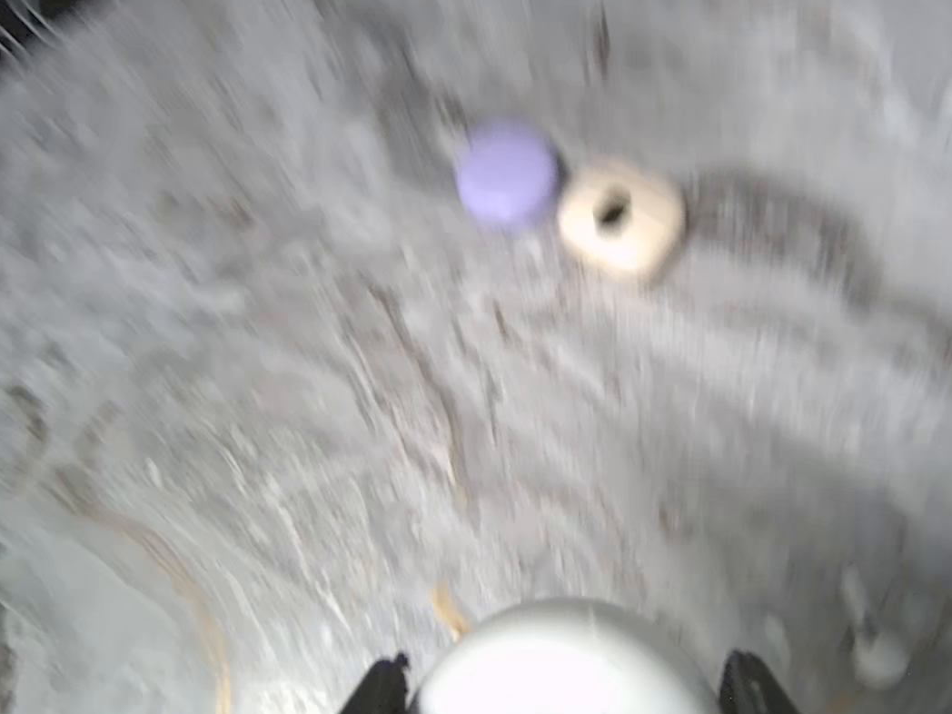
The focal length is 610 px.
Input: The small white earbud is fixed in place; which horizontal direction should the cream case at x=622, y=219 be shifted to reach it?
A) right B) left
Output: A)
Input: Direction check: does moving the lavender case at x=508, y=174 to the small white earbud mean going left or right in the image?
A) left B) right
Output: B)
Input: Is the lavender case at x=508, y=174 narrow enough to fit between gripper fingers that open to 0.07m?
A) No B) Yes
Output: B)
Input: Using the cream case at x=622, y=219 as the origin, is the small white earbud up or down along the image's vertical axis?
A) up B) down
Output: B)
